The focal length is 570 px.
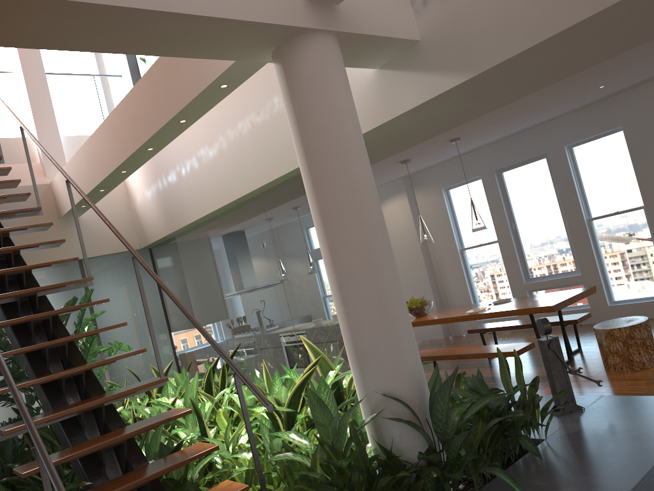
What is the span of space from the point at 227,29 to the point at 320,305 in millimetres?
2371

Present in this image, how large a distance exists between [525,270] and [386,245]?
6109 mm

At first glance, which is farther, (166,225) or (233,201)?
(166,225)

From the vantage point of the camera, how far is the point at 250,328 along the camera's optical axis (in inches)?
199

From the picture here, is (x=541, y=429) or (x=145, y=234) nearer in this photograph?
(x=541, y=429)

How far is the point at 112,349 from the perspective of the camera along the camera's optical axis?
186 inches

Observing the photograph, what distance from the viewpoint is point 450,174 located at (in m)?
8.74

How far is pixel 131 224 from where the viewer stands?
627 centimetres

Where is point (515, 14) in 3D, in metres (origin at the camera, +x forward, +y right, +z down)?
(2.59, 0.86, -1.06)

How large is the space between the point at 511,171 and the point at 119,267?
17.7ft

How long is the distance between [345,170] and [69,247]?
428cm

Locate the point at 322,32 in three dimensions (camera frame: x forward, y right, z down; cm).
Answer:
(259, -2, -97)

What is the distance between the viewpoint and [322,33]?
2583 millimetres

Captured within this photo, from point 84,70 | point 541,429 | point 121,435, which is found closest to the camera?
point 121,435

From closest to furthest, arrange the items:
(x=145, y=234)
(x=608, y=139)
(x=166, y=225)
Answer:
(x=166, y=225)
(x=145, y=234)
(x=608, y=139)

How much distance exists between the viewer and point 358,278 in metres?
2.51

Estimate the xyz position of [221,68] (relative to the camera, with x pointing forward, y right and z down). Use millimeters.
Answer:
(3101, -575, -967)

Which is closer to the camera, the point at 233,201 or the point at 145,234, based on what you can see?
the point at 233,201

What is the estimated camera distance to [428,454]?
247 cm

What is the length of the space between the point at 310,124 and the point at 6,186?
128 inches

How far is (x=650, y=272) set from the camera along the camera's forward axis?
270 inches

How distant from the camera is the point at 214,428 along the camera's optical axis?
3.76 metres

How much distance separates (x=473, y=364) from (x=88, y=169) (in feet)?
15.6
